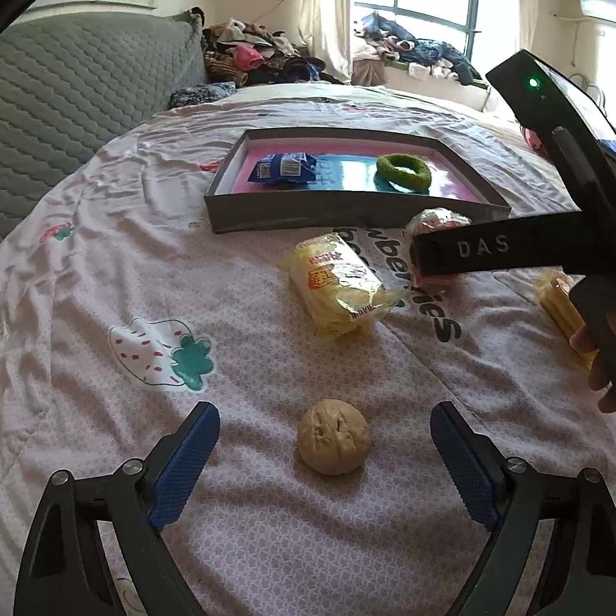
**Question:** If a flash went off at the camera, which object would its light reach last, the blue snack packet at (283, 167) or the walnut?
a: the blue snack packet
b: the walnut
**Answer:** a

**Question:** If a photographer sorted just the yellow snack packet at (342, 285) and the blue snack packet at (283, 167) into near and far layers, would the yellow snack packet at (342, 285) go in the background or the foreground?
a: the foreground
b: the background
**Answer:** a

